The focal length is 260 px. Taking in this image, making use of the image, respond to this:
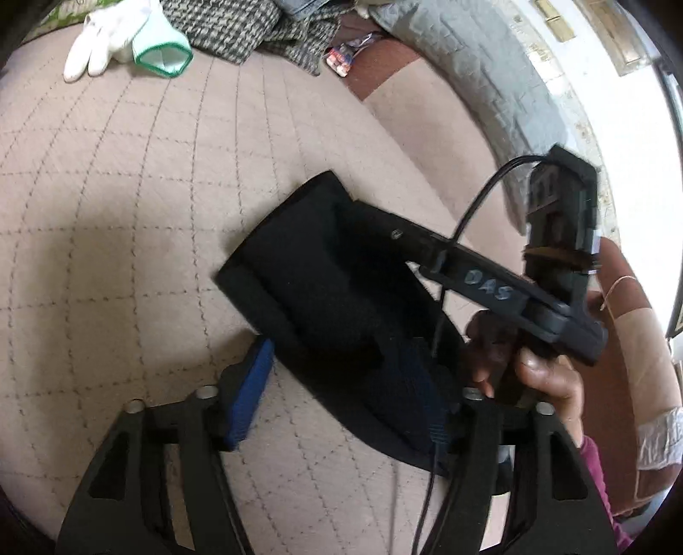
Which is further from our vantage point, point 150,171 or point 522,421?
point 150,171

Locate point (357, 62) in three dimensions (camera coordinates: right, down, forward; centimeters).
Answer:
(3.7, -42.3, 38.1)

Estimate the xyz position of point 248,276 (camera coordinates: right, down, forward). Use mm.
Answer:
(-40, -2, 114)

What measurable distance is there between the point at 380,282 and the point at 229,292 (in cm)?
8.3

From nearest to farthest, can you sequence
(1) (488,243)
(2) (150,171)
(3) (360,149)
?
(2) (150,171) < (3) (360,149) < (1) (488,243)

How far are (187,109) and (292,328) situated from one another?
159 mm

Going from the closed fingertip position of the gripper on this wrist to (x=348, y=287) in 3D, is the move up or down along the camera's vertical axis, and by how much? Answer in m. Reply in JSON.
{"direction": "up", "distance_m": 0.031}

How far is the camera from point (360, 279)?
14.3cm

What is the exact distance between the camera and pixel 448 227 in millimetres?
418

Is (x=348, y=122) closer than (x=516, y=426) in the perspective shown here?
No

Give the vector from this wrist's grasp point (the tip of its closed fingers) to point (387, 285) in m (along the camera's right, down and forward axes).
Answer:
(0.029, -0.032, 0.022)

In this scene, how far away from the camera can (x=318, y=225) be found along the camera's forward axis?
0.137m

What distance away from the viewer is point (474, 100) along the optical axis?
1.225 feet

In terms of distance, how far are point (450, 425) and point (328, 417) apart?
75 millimetres

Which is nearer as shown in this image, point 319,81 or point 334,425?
point 334,425

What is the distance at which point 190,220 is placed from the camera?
11.2cm

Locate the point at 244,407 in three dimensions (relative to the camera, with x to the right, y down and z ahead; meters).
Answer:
(-0.030, 0.041, 0.073)

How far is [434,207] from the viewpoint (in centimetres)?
40.0

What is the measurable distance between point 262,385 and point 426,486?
0.170m

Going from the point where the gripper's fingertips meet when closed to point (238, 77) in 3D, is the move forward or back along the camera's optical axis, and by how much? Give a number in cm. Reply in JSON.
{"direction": "forward", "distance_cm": 4.7}

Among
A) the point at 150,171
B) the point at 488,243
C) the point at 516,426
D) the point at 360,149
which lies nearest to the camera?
the point at 516,426

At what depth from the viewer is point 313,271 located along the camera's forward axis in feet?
0.411

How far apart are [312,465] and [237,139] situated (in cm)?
20.2

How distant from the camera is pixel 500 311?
0.103m

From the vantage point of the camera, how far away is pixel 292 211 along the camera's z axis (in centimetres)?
12.8

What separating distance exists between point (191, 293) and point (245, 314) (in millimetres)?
27

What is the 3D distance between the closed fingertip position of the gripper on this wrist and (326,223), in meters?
0.067
